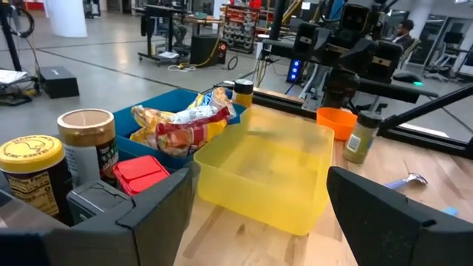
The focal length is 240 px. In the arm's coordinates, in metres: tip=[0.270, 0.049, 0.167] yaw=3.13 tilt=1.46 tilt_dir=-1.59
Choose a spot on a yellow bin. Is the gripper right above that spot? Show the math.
Yellow bin: at (267, 175)
Spot straight below the gripper: below the picture
Gap right in the picture: about 0.063 m
Gap up in the picture: about 0.263 m
Picture right, in the arm's axes = (cos(yaw), sin(yaw)) = (cos(3.13), sin(3.13)) = (-1.000, 0.012)
Picture up, in the arm's axes = (-sin(yaw), cos(yaw)) = (-0.012, -1.000)
Move = gap right * picture right + gap up * picture up = 0.063 * (-1.000, 0.012) + 0.263 * (-0.012, -1.000) = (-0.066, -0.262) m
Target = tip + move = (0.270, 0.049) + (-0.066, -0.262) = (0.204, -0.213) m
Distance to move = sqrt((-0.066)^2 + (-0.262)^2) = 0.270 m
Lined up (within 0.02 m)? 0.270 >= 0.02, so no
